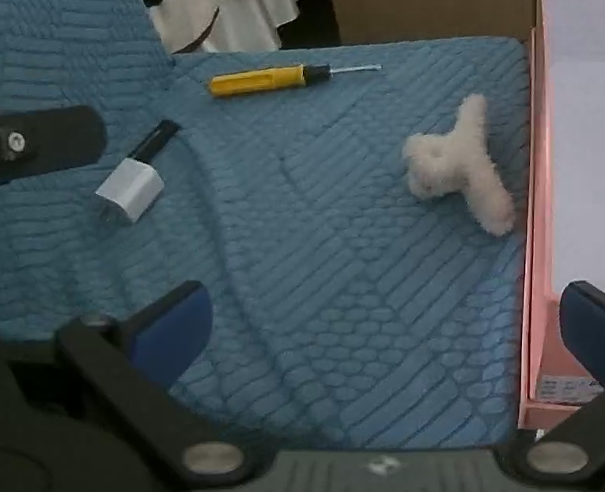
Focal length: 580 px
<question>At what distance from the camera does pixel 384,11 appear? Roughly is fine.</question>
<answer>1088 mm</answer>
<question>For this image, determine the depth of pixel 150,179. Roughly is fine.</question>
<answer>461 mm</answer>
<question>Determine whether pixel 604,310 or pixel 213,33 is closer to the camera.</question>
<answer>pixel 604,310</answer>
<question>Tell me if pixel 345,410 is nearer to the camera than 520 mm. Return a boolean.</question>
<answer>true</answer>
